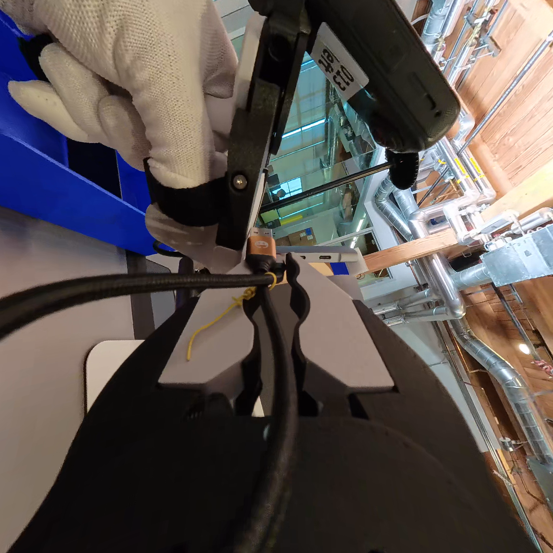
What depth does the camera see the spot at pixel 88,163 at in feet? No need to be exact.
1 foot
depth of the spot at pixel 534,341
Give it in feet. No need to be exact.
9 feet
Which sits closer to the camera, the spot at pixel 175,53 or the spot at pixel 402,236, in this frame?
the spot at pixel 175,53
